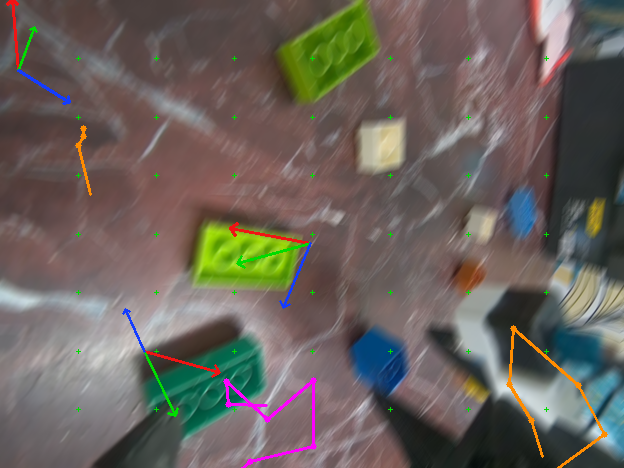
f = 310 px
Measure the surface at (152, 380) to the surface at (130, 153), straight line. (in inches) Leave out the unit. 4.5
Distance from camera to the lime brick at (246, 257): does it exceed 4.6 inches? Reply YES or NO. YES
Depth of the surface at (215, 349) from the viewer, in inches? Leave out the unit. 8.0
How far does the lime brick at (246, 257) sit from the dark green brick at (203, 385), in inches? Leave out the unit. 2.9
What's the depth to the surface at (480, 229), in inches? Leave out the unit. 14.3
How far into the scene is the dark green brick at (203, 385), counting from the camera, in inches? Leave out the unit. 7.4
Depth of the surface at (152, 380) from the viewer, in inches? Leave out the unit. 7.2
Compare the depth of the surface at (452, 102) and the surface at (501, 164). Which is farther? surface at (501, 164)
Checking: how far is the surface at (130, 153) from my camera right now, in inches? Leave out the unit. 6.4
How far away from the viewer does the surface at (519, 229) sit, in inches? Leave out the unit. 18.0
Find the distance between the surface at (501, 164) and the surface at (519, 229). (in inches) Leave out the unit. 4.4
